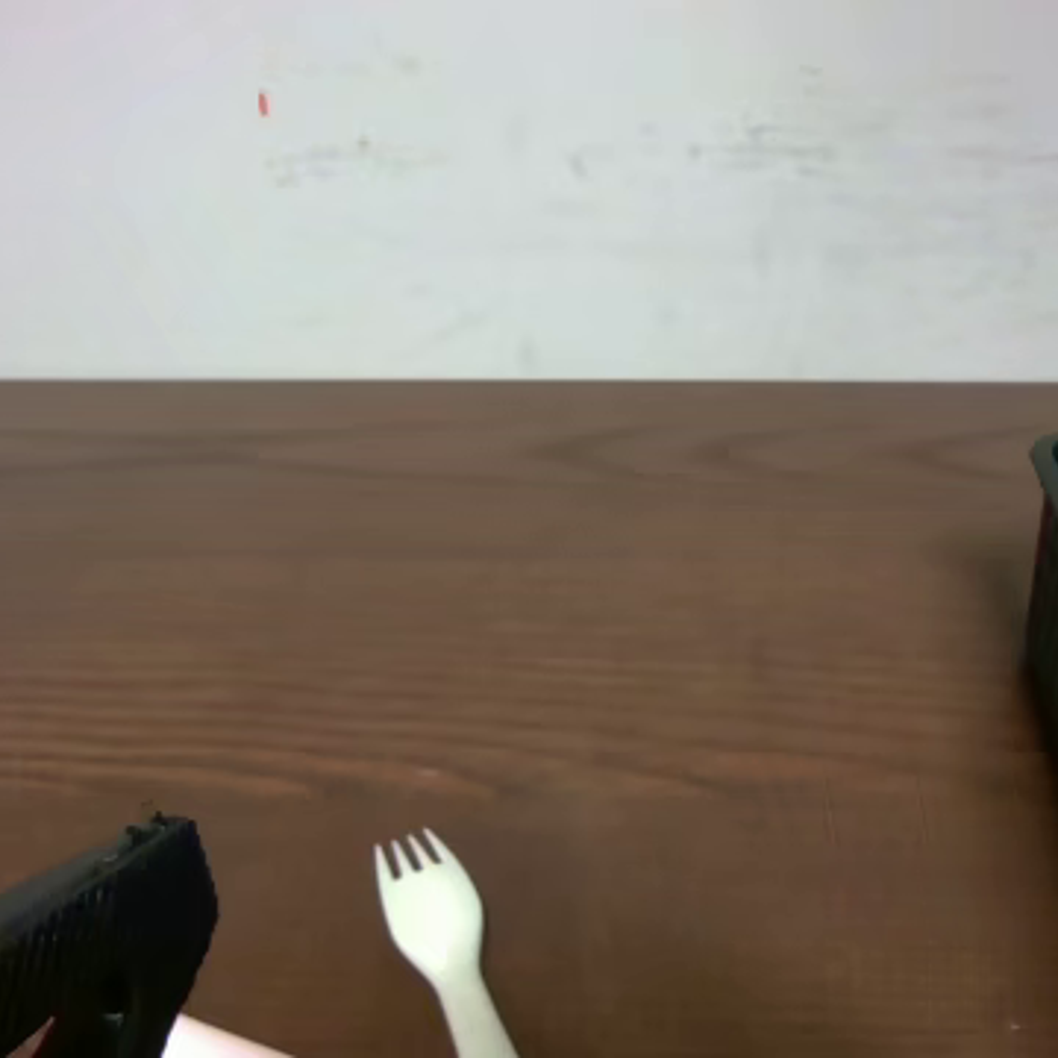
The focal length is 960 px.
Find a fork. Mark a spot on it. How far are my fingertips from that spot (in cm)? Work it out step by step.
Where the fingertips would meet: at (632, 867), depth ≈ 9.5 cm
Fork: at (430, 894), depth ≈ 27.6 cm
Forward = object depth - fingertip depth = 27.6 - 9.5 = 18.1 cm
Right of the fingertips ≈ -6.0 cm
Down from the fingertips ≈ 7.2 cm
Straight-line distance = √(forward² + right² + down²) = √(18.1² + (-6.0)² + 7.2²) = 20.4 cm
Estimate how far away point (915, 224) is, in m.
0.567
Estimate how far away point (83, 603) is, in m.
0.408
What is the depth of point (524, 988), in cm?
26.0
